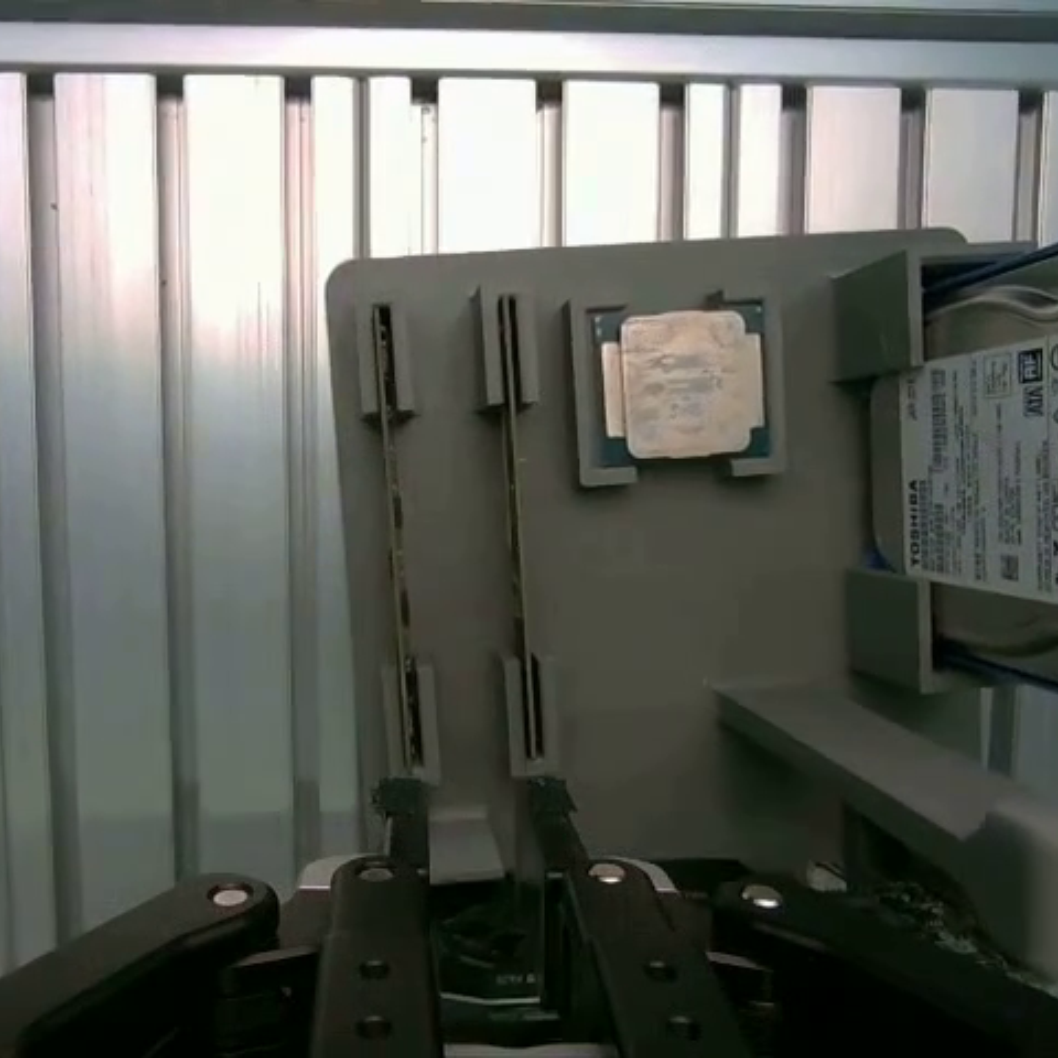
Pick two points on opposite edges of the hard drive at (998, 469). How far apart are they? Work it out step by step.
Physical span ≈ 10.4 cm
Opposite edges: (998, 265), (998, 668)
Span in pixels = 668 − 265 = 403 px
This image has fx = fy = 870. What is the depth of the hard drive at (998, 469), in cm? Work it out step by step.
Depth = focal length × physical span ÷ span in pixels = 870 × 10.4 ÷ 403 = 22.5 cm
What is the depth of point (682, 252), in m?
0.272
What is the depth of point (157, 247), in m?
0.273
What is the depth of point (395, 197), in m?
0.275
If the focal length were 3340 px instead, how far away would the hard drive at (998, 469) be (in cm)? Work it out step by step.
Depth = focal length × physical span ÷ span in pixels = 3340 × 10.4 ÷ 403 = 86.2 cm
